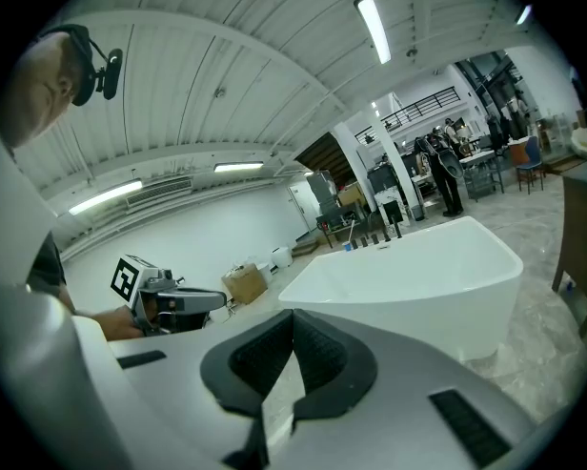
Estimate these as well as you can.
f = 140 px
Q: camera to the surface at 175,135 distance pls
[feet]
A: 4.7 feet
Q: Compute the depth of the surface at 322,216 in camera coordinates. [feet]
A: 11.3 feet
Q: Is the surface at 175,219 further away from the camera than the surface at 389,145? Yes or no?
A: yes
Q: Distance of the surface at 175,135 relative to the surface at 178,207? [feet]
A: 5.7 feet
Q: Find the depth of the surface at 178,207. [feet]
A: 8.8 feet
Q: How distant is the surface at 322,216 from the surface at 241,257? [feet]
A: 7.5 feet
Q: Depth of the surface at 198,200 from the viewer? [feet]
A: 9.9 feet
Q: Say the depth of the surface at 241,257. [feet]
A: 11.6 feet
